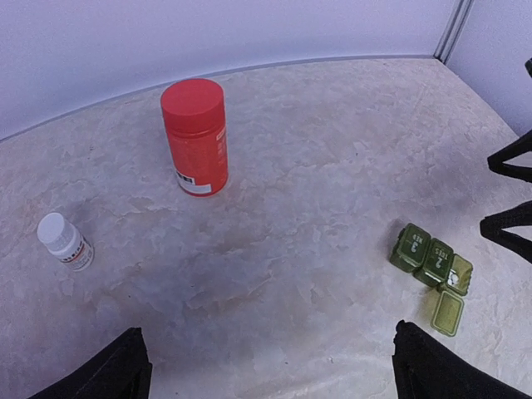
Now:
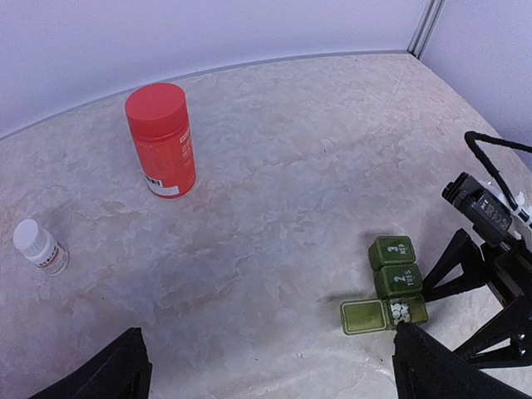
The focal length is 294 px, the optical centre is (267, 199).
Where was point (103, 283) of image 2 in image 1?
[130, 280]
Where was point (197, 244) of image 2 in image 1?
[229, 244]
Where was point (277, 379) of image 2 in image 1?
[306, 383]
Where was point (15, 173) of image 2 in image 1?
[39, 165]
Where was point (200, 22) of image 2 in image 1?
[231, 21]
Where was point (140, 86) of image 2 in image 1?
[168, 82]
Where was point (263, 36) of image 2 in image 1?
[294, 37]
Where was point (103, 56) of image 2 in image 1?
[132, 51]
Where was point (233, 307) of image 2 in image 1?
[264, 309]
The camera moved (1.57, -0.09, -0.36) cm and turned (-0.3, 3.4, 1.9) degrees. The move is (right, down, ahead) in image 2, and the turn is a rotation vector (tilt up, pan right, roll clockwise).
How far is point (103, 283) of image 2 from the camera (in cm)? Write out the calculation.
Match in image 1: (130, 280)
Lens distortion: too large to triangulate
Estimated depth ≈ 23.2 cm
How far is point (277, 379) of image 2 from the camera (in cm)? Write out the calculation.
Match in image 1: (306, 383)
Lens distortion: too large to triangulate
Estimated depth ≈ 20.5 cm
